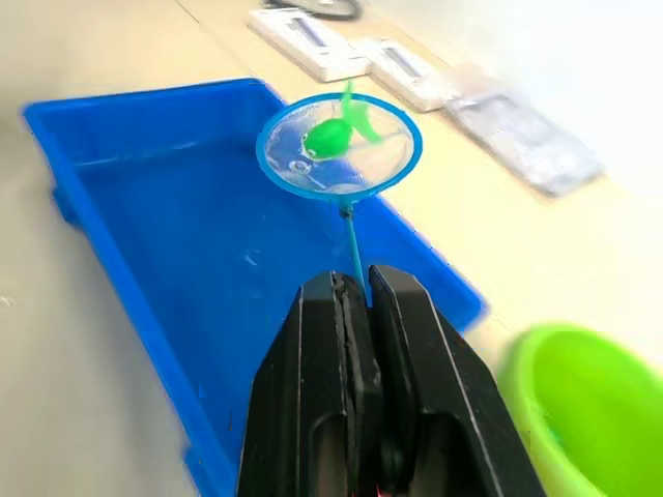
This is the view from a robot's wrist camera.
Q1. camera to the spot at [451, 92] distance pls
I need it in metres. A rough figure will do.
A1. 0.61

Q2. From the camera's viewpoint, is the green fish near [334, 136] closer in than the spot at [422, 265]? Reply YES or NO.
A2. YES

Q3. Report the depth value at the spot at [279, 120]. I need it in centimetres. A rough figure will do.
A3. 19

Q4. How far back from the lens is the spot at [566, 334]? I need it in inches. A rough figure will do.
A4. 10

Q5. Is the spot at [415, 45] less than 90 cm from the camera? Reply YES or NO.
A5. YES

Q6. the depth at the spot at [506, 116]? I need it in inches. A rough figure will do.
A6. 23

